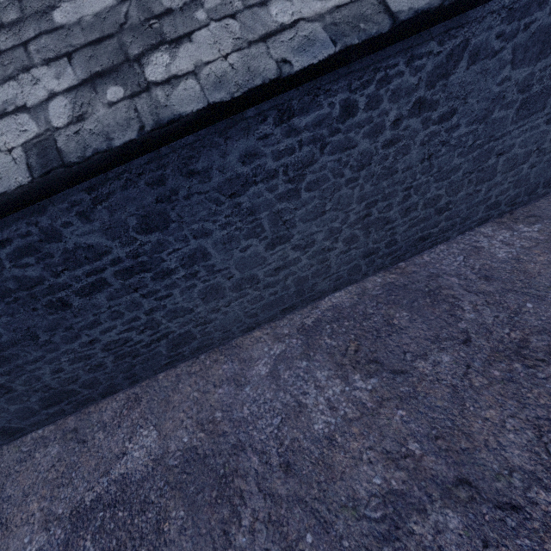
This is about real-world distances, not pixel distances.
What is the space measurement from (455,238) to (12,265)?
5568 millimetres

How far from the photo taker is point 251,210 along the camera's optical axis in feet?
10.0

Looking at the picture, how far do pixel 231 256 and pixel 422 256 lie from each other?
9.48 ft

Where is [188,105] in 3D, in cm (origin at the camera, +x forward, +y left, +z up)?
(221, 70, 137)

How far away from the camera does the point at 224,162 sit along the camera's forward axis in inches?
106

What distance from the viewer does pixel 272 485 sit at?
8.84 ft

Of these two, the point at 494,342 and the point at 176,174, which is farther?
the point at 494,342

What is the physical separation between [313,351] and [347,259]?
4.44 feet

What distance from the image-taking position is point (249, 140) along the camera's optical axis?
2639 mm

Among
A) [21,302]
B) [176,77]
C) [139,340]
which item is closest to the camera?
[176,77]

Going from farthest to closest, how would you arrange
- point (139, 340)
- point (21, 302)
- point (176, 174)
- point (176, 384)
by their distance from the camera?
point (176, 384) > point (139, 340) > point (21, 302) > point (176, 174)

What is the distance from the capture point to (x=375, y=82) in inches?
104

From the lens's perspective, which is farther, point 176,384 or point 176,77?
point 176,384

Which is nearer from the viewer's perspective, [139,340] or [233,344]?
[139,340]

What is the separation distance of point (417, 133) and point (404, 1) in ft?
3.84

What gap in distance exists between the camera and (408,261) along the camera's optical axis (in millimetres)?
4199

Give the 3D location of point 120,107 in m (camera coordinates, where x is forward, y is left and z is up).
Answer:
(2.25, 1.26, 1.37)

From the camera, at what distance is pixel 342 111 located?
2.72 metres

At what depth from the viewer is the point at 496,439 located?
7.93 ft

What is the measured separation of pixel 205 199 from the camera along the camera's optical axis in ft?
9.32

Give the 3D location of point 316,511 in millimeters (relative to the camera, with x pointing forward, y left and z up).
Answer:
(2447, -363, -2099)

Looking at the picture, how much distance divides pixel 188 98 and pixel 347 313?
10.1 feet

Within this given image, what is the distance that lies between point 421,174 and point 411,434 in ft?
9.59
